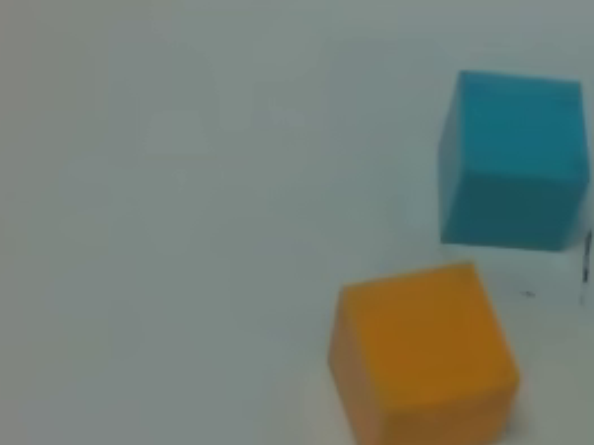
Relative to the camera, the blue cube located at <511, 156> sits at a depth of 412mm.
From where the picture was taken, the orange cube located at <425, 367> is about 366mm away.
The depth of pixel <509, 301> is 428mm.
